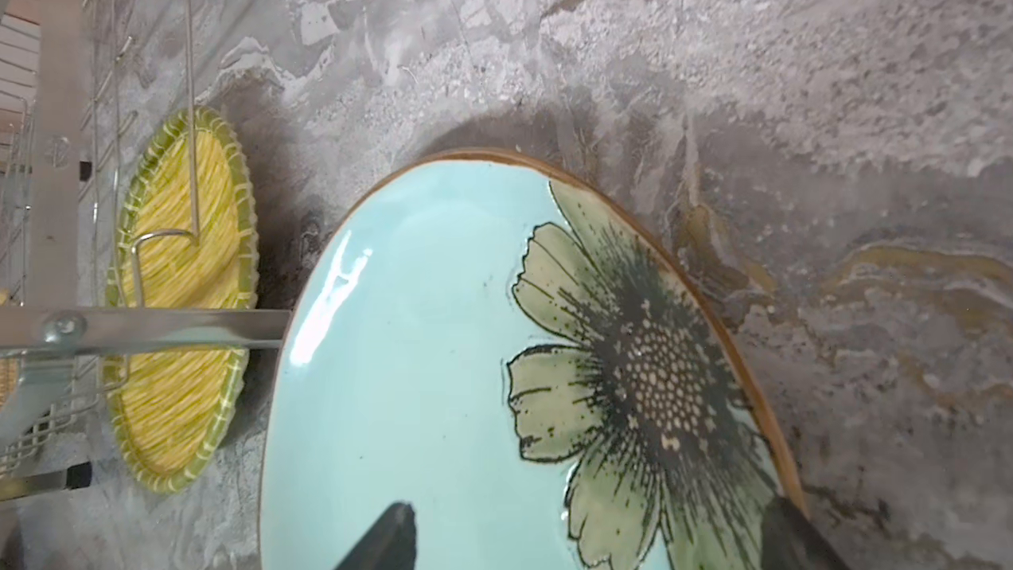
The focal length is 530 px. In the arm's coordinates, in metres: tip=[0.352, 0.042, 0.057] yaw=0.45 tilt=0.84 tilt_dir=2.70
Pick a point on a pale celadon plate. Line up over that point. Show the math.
Pale celadon plate: pixel (395, 418)
Where the gripper would land: (670, 479)
Offset right in the image ≈ -0.103 m
Offset up in the image ≈ 0.003 m
Image right, in the arm's axes = (cos(yaw), sin(yaw)) = (cos(0.45), sin(0.45)) = (0.900, 0.435)
Image up, in the arm's axes = (-sin(yaw), cos(yaw)) = (-0.435, 0.900)
Move = offset right * image right + offset up * image up = -0.103 * (0.900, 0.435) + 0.003 * (-0.435, 0.900) = (-0.094, -0.042) m
Target = tip + move = (0.352, 0.042) + (-0.094, -0.042) = (0.258, 0.000) m
Distance to move = sqrt((-0.094)^2 + (-0.042)^2) = 0.103 m
Lined up already (within 0.02 m)? 0.103 >= 0.02, so no
